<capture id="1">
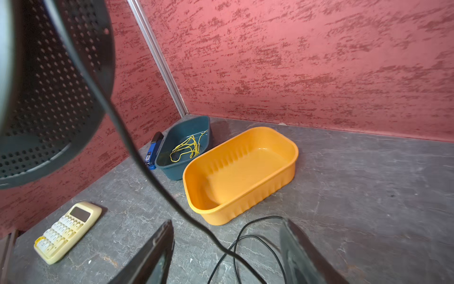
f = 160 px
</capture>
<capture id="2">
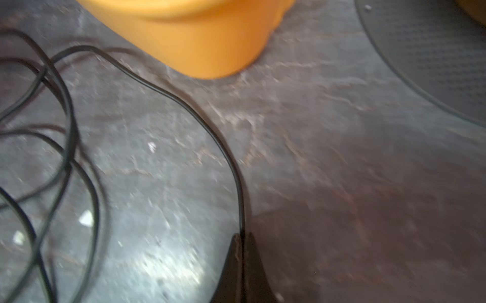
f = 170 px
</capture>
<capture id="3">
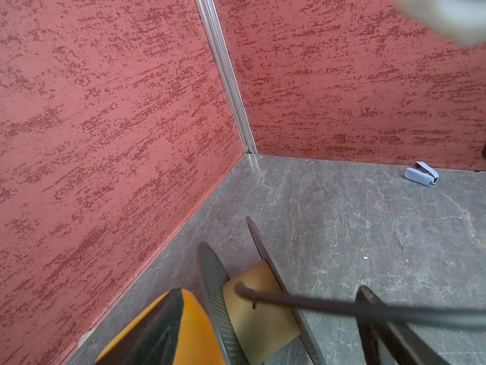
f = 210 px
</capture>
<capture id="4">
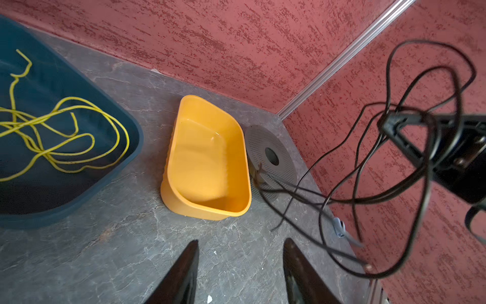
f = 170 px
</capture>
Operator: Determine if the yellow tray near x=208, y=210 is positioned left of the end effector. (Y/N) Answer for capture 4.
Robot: Y.
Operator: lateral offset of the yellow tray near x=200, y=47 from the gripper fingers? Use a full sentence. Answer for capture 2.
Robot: Laterally, the yellow tray near x=200, y=47 lies away from the gripper tips by 1.6 cm to the left.
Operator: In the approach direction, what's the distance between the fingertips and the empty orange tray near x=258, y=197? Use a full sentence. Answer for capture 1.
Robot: The forward offset of the empty orange tray near x=258, y=197 from the gripper's fingertips along the gripper's axis is 16.7 cm.
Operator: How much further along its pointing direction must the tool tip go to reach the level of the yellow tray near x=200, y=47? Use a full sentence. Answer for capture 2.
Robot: The approach depth from the fingertips to the yellow tray near x=200, y=47 is about 2.3 cm.
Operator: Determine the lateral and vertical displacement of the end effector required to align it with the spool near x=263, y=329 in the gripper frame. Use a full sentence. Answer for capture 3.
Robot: Pointing the fingers straight at the spool near x=263, y=329 calls for a shift of 0.4 cm to the left and 14.0 cm down.
